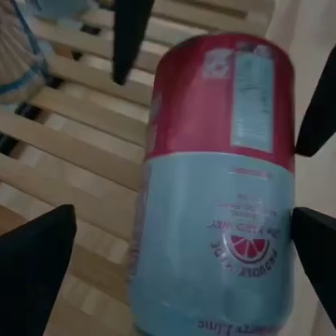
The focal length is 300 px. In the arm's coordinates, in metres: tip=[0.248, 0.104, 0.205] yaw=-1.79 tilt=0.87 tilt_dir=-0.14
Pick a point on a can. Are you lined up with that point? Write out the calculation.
Can: at (222, 168)
Going straight down, the gripper lands at: (191, 223)
Gap right in the picture ≈ 0.011 m
Gap up in the picture ≈ 0.013 m
Picture right, in the arm's axes = (cos(yaw), sin(yaw)) = (cos(-1.79), sin(-1.79)) = (-0.217, -0.976)
Picture up, in the arm's axes = (-sin(yaw), cos(yaw)) = (0.976, -0.217)
Move = gap right · picture right + gap up · picture up = 0.011 · (-0.217, -0.976) + 0.013 · (0.976, -0.217) = (0.010, -0.014) m
Goal = tip + move = (0.248, 0.104) + (0.010, -0.014) = (0.258, 0.090) m
Length of the move = √(0.010² + (-0.014)²) = 0.017 m
Lined up (within 0.02 m)? 0.017 < 0.02, so yes
